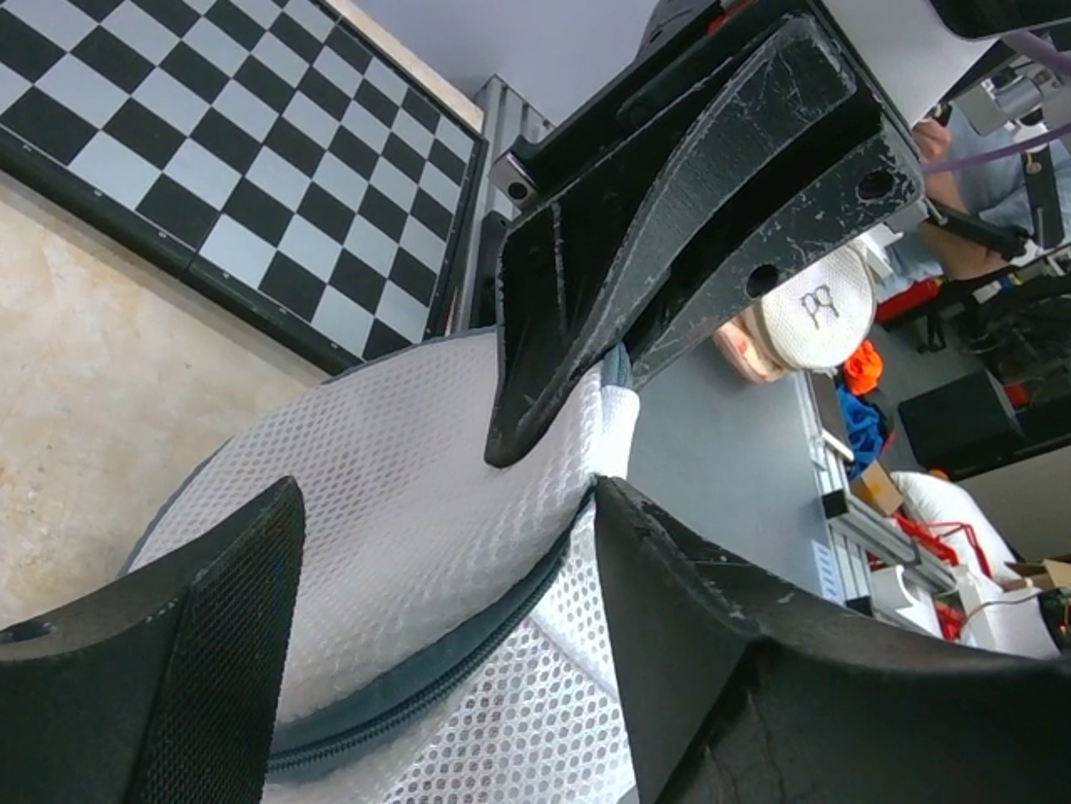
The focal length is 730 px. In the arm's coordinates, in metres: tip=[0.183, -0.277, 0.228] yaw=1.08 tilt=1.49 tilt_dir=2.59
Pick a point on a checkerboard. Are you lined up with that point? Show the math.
Checkerboard: pixel (223, 113)
Spot straight below the gripper: (136, 694)
Gap right in the image ≈ -0.038 m, ignoring height (the point only appears right of the landing spot because of the viewpoint)
Gap up in the image ≈ 0.327 m
Image right, in the arm's axes = (cos(yaw), sin(yaw)) = (cos(1.08), sin(1.08)) = (0.471, 0.882)
Image up, in the arm's axes = (-sin(yaw), cos(yaw)) = (-0.882, 0.471)
Move = gap right · image right + gap up · image up = -0.038 · (0.471, 0.882) + 0.327 · (-0.882, 0.471) = (-0.306, 0.121) m
New position = tip + move = (0.183, -0.277) + (-0.306, 0.121) = (-0.123, -0.156) m
Distance to move = √((-0.306)² + 0.121²) = 0.329 m
Lined up (within 0.02 m)? 0.329 ≥ 0.02, so no
